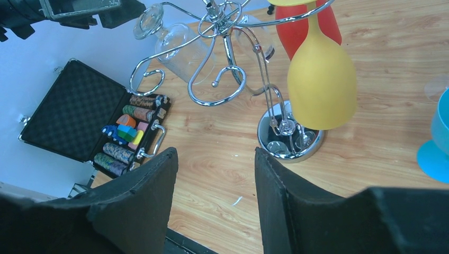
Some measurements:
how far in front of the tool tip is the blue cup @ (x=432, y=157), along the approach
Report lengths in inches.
4.4 inches
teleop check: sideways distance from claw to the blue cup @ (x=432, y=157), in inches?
right by 13.5 inches
